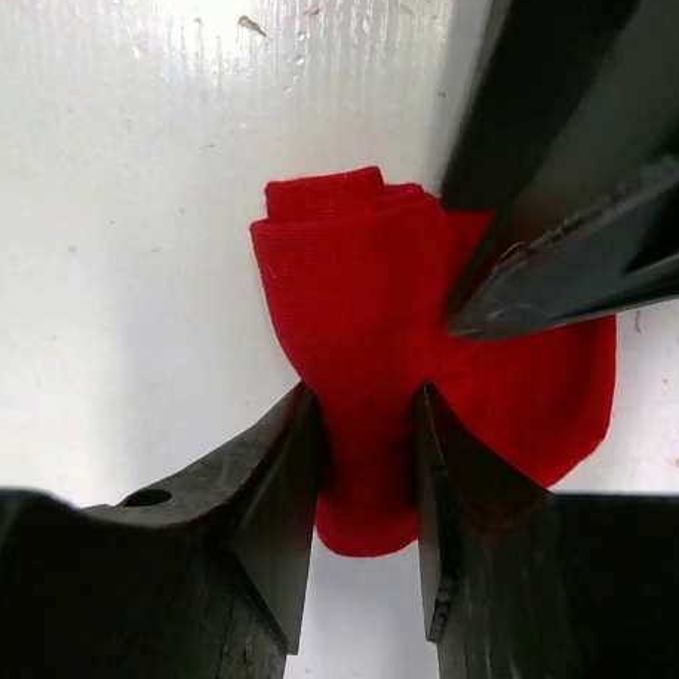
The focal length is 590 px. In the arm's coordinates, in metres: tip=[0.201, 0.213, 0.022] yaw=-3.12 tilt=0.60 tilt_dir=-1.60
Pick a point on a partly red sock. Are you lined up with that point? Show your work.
Partly red sock: at (362, 255)
Going straight down, the gripper lands at: (367, 392)
Offset right in the picture ≈ -0.001 m
Offset up in the picture ≈ 0.040 m
Picture right, in the arm's axes = (cos(yaw), sin(yaw)) = (cos(-3.12), sin(-3.12)) = (-1.000, -0.022)
Picture up, in the arm's axes = (-sin(yaw), cos(yaw)) = (0.022, -1.000)
Move = offset right × picture right + offset up × picture up = -0.001 × (-1.000, -0.022) + 0.040 × (0.022, -1.000) = (0.002, -0.040) m
New position = tip + move = (0.201, 0.213) + (0.002, -0.040) = (0.203, 0.173) m
Length of the move = √(0.002² + (-0.040)²) = 0.040 m
Lined up (within 0.02 m)? 0.040 ≥ 0.02, so no
